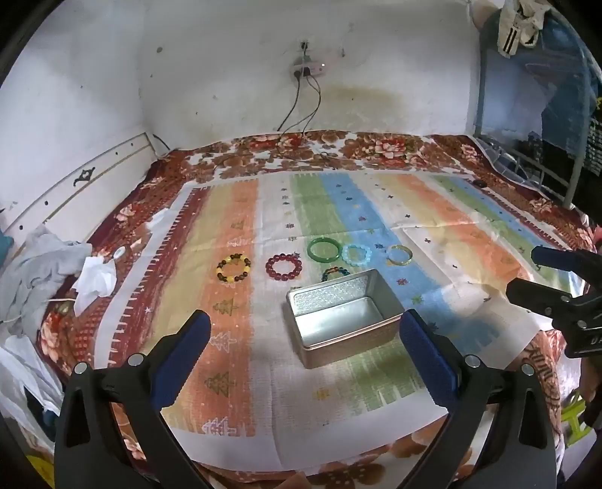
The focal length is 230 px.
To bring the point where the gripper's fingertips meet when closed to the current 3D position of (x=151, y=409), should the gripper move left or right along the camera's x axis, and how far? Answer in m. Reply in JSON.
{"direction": "left", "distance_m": 0.044}

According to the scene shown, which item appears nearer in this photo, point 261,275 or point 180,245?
point 261,275

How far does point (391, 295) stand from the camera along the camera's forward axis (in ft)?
1.02

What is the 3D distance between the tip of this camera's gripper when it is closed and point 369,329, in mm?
175

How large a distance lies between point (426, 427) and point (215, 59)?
1556 mm

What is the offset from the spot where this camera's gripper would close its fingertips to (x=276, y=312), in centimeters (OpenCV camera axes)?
(-4.7, 7.2, 24.1)

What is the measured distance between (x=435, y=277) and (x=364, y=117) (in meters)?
1.11

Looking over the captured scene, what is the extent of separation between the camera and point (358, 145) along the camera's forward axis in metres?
1.09

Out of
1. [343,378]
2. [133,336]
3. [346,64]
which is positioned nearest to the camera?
[343,378]

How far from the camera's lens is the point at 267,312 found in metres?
0.37

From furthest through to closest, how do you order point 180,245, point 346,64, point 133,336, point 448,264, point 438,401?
point 346,64, point 180,245, point 448,264, point 133,336, point 438,401

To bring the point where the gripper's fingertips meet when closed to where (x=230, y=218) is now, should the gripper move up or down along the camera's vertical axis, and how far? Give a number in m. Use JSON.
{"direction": "up", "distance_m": 0.118}

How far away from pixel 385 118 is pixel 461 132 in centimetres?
60.6

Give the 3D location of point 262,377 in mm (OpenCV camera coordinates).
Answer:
(-59, 178, 278)

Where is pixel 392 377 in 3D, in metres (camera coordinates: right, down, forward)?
(0.120, 0.177, 0.267)

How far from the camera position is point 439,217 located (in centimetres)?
61.3

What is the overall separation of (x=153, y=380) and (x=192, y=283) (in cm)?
40.7

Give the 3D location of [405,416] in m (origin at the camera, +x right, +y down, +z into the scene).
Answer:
(0.121, 0.205, 0.206)

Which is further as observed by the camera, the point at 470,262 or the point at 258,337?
the point at 470,262

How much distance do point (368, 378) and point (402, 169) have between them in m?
0.93

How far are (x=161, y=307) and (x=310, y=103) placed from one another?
3.968 feet

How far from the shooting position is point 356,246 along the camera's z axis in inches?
20.20

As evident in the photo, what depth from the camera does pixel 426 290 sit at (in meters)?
0.38

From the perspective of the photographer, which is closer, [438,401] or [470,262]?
[438,401]

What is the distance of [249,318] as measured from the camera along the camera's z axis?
1.175ft

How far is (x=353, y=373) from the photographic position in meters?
0.28

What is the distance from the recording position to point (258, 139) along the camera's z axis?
3.805ft
